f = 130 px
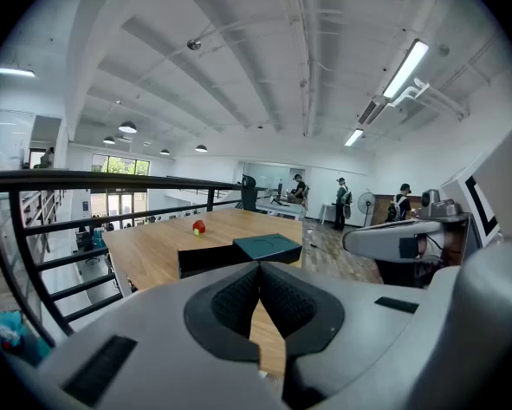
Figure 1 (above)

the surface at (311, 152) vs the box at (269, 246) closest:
box at (269, 246)
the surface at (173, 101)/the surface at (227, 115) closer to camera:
surface at (173, 101)
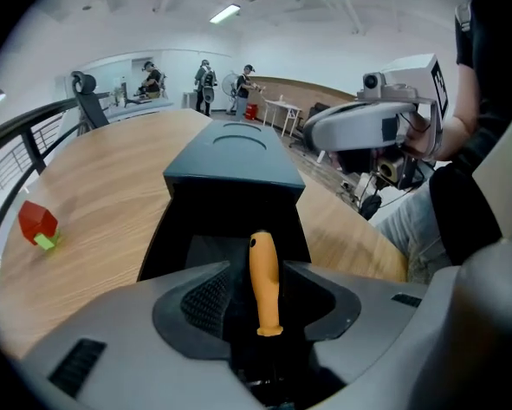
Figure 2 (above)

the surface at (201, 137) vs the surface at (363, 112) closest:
surface at (363, 112)
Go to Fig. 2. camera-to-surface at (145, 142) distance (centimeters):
30
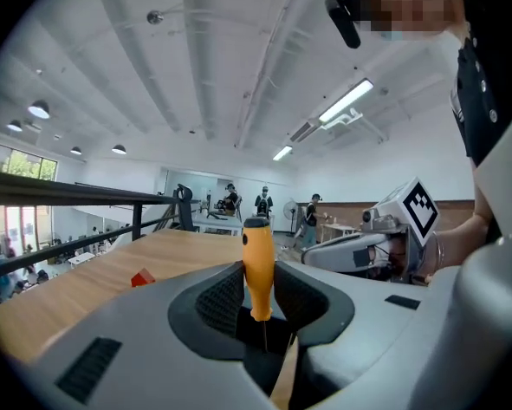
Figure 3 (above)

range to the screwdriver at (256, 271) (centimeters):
9
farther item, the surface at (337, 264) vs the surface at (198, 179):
surface at (198, 179)
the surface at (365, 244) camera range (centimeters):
12
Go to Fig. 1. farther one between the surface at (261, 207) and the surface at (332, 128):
surface at (332, 128)
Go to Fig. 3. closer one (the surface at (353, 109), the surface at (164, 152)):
surface at (353, 109)
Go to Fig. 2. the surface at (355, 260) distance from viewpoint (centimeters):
16
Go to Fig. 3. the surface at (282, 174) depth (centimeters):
604
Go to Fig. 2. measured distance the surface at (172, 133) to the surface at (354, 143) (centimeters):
49
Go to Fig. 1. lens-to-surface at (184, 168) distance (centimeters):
656
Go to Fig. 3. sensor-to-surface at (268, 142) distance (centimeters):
484
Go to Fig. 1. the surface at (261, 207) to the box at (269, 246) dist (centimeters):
171
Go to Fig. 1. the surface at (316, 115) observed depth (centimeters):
359
